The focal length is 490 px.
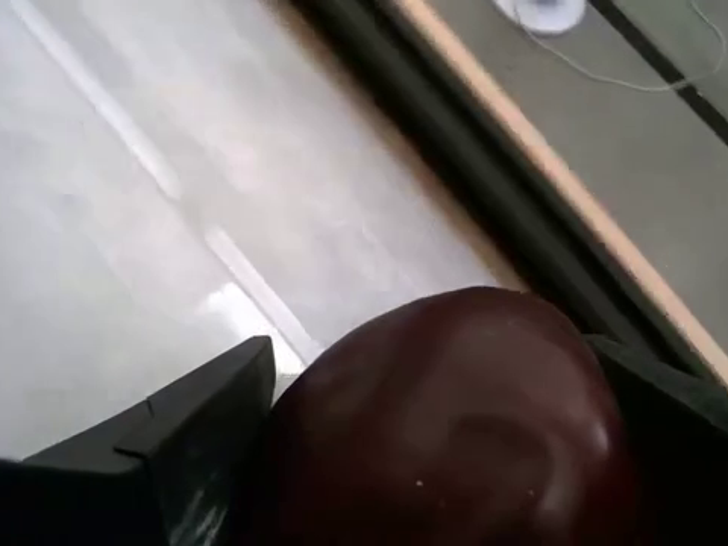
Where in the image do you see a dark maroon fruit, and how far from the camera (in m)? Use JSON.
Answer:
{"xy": [451, 402], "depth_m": 0.074}

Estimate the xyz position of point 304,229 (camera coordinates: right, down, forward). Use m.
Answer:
(-0.019, -0.014, 0.157)

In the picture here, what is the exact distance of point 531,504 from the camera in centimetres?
6.7

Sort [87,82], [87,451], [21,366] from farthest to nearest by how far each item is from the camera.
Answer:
1. [87,82]
2. [21,366]
3. [87,451]

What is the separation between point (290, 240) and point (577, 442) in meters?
0.105

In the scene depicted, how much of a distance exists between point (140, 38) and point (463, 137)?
11.4 cm

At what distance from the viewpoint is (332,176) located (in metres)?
0.164

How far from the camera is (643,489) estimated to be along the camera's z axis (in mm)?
81

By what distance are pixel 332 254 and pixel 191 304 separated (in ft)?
0.145

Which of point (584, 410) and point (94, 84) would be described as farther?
point (94, 84)

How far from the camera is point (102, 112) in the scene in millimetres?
158

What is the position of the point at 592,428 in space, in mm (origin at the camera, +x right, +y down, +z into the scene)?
(35, 24, 75)

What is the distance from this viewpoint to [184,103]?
164 mm

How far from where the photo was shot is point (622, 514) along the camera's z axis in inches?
2.86

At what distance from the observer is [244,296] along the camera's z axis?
5.81 inches

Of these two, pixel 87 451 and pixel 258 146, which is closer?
pixel 87 451

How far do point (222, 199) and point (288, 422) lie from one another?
0.092 m

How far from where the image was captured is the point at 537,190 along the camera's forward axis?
15.7 cm
